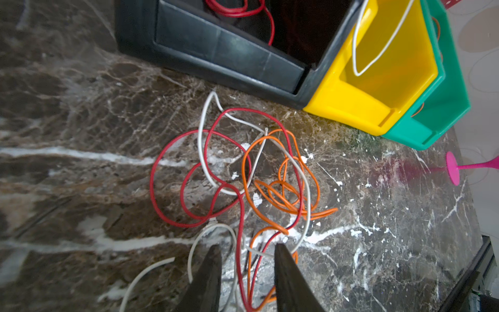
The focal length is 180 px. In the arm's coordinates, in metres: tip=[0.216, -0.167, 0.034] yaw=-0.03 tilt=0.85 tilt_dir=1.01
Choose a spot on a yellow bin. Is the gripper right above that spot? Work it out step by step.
Yellow bin: at (368, 101)
Where the gripper would land: (227, 244)
Error right in the picture: about 0.114 m
Error up in the picture: about 0.107 m
Picture right, in the arm's axes = (cos(yaw), sin(yaw)) = (cos(-0.03), sin(-0.03)) = (1.000, -0.030)
Picture up, in the arm's axes = (-sin(yaw), cos(yaw)) = (0.030, 1.000)
Move = error right * picture right + error up * picture up = 0.114 * (1.000, -0.030) + 0.107 * (0.030, 1.000) = (0.117, 0.104) m
Target = tip + move = (0.216, -0.167) + (0.117, 0.104) = (0.333, -0.063) m
Length of the move = sqrt(0.117^2 + 0.104^2) = 0.157 m
Lined up (within 0.02 m)? 0.157 >= 0.02, so no
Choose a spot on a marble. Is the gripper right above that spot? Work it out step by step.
Marble: at (94, 108)
Where the gripper would land: (227, 244)
Error right in the picture: about -0.080 m
Error up in the picture: about 0.072 m
Picture right, in the arm's axes = (cos(yaw), sin(yaw)) = (cos(-0.03), sin(-0.03)) = (1.000, -0.030)
Picture up, in the arm's axes = (-sin(yaw), cos(yaw)) = (0.030, 1.000)
Move = error right * picture right + error up * picture up = -0.080 * (1.000, -0.030) + 0.072 * (0.030, 1.000) = (-0.078, 0.074) m
Target = tip + move = (0.216, -0.167) + (-0.078, 0.074) = (0.138, -0.093) m
Length of the move = sqrt((-0.078)^2 + 0.074^2) = 0.108 m
Lined up (within 0.02 m)? 0.108 >= 0.02, so no
